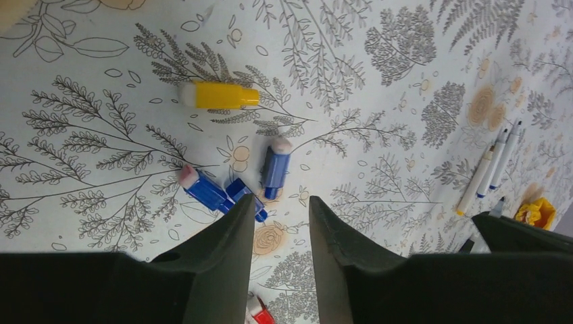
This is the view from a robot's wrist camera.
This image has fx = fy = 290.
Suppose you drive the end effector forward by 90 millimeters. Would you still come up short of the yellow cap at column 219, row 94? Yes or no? No.
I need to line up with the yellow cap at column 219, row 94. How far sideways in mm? 33 to the left
